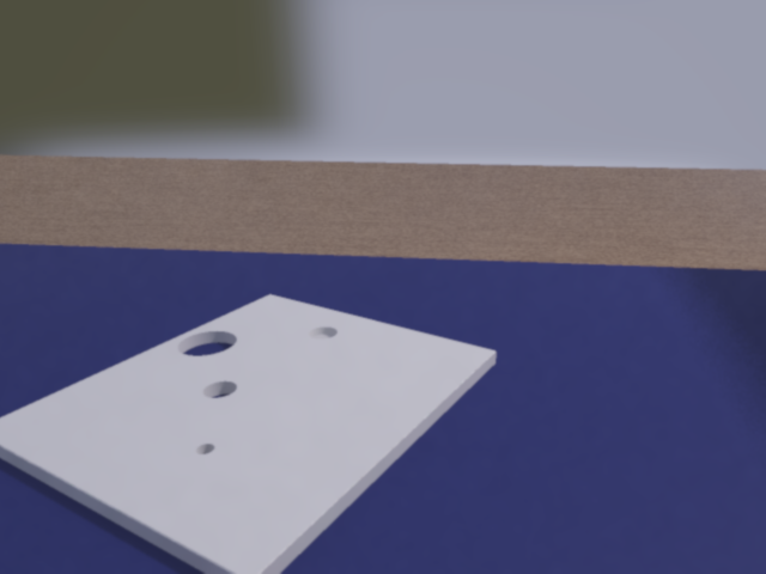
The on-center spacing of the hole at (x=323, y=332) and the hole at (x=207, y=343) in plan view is 76 millimetres.
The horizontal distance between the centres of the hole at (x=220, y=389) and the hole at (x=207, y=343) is 66 millimetres.
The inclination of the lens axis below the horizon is 21°.
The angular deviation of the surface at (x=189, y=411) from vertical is 90°.
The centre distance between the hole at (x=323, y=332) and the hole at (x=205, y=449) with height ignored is 136 millimetres.
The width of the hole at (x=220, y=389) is 19 millimetres.
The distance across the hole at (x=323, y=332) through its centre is 20 millimetres.
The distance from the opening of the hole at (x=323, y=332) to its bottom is 6 millimetres.
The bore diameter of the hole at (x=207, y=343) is 37 millimetres.
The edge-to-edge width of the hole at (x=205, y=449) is 9 millimetres.
